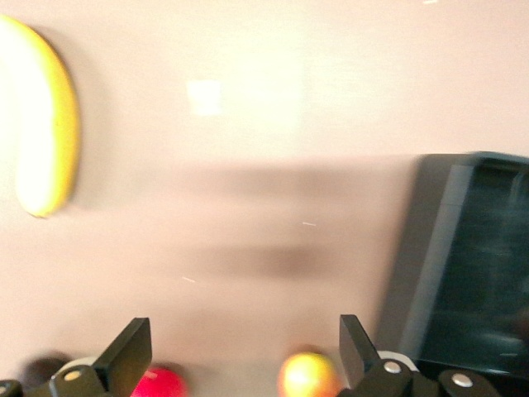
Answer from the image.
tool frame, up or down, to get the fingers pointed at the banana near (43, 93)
To aim directly at the banana near (43, 93), the end effector must shift, in its own frame, up.
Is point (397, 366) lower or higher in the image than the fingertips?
In the image, point (397, 366) appears lower than the fingertips.
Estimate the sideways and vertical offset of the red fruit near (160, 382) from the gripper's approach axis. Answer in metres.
Move the gripper 0.106 metres to the left and 0.150 metres down.
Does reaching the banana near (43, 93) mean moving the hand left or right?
Confirmed: left.
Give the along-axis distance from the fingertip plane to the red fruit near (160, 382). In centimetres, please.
Close to 16.9 centimetres.
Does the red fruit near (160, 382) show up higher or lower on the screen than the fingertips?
The red fruit near (160, 382) is lower in the photo.
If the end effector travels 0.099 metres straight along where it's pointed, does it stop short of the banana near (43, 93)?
Yes
